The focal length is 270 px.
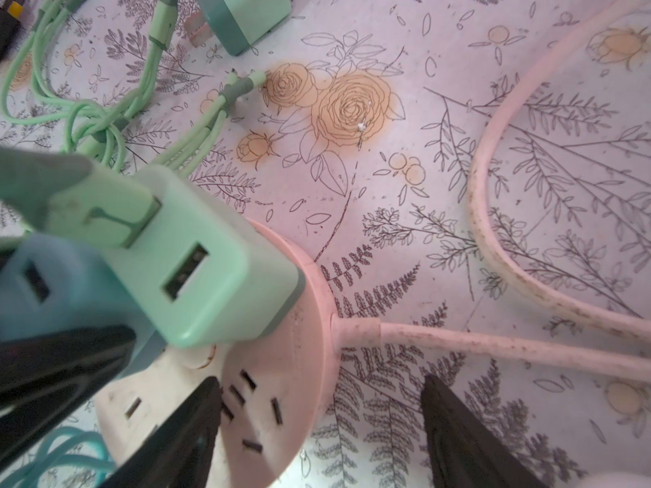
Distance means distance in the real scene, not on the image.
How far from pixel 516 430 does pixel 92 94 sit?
0.300 m

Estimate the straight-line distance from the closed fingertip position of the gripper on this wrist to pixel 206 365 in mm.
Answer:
41

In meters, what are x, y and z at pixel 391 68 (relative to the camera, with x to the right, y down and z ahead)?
(0.035, -0.086, 0.141)

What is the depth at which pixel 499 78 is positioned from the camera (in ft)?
0.418

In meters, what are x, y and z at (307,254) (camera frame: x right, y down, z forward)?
(-0.008, 0.004, 0.129)

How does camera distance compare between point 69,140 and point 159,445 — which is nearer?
point 159,445

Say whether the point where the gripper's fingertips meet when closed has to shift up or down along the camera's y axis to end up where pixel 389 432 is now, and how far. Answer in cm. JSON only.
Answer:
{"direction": "down", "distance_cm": 2.3}

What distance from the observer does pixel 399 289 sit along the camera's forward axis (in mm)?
121

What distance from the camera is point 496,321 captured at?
0.110 metres

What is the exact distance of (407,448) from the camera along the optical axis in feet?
0.359

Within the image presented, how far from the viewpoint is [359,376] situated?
0.118 m

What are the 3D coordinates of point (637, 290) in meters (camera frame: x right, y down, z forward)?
(0.114, 0.016, 0.102)

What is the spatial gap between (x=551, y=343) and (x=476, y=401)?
0.035 m

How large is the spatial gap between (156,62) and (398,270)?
189 mm

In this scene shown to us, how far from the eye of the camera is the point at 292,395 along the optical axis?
91 mm

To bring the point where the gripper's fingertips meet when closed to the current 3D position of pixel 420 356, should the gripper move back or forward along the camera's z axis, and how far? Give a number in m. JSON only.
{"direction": "forward", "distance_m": 0.018}

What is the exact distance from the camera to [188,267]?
71 mm

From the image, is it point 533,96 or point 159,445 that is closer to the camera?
point 159,445

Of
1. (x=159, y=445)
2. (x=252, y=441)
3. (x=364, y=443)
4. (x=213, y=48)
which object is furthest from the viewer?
(x=213, y=48)

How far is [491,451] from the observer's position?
0.211ft

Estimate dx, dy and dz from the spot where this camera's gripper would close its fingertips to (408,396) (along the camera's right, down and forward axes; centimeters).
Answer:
(3.5, 1.0, 1.7)

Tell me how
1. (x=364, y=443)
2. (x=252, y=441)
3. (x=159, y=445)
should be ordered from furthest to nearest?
(x=364, y=443) > (x=252, y=441) > (x=159, y=445)

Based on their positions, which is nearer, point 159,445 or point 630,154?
point 159,445

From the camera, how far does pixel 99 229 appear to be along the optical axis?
0.067 meters

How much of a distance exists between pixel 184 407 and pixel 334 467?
6.9 cm

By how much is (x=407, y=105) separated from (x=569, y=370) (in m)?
0.123
